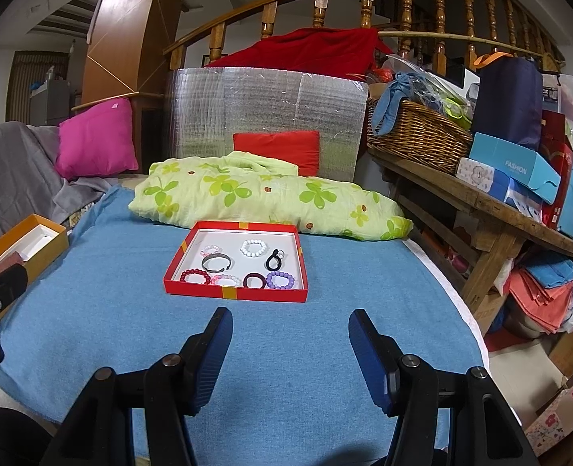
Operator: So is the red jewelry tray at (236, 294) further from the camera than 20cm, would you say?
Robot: Yes.
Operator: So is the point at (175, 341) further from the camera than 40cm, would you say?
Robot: No.
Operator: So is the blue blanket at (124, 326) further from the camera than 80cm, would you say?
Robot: No.
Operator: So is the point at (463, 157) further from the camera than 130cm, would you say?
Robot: No.
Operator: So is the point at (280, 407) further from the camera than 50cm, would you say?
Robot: No.
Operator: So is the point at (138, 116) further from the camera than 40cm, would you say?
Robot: Yes.
